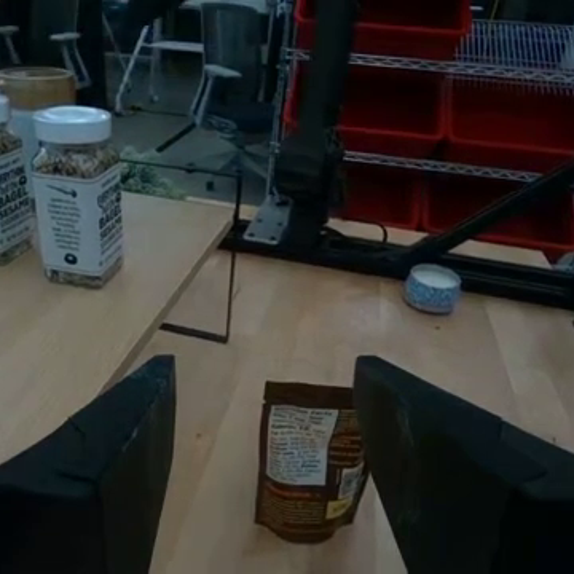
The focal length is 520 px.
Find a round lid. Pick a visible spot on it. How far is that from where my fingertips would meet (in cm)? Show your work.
Where the fingertips would meet: at (268, 382), depth ≈ 11.0 cm
Round lid: at (69, 125), depth ≈ 29.2 cm
Ahead = object depth - fingertip depth = 29.2 - 11.0 = 18.2 cm
Right of the fingertips ≈ -9.6 cm
Down from the fingertips ≈ -11.4 cm
Straight-line distance = √(ahead² + right² + down²) = √(18.2² + (-9.6)² + (-11.4)²) = 23.5 cm
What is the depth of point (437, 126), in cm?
200.8
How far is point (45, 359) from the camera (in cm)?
27.7
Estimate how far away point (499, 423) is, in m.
0.074
